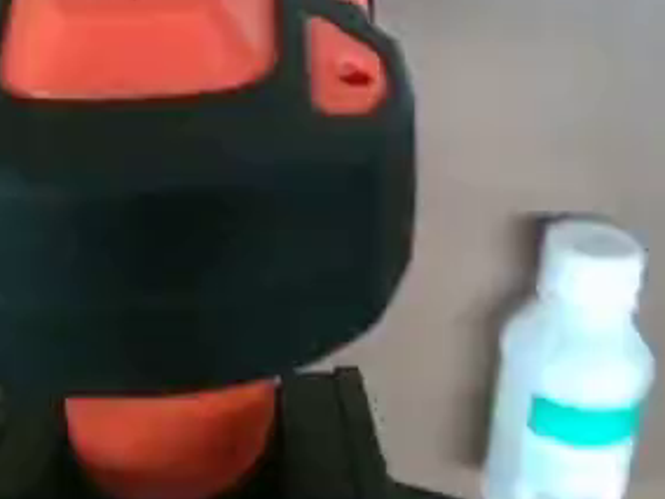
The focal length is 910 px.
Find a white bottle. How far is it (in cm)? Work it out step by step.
Position in the image: (577, 361)
Edge pixels: (499, 373), (648, 392)
Size in pixels = √((648 − 499)² + (392 − 373)²) = 150 px
Physical size ≈ 4.4 cm
Distance = focal length × physical size ÷ size in pixels = 910 × 4.4 ÷ 150 = 26.7 cm
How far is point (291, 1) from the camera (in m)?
0.095
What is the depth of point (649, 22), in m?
0.275
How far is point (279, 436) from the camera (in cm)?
12.3
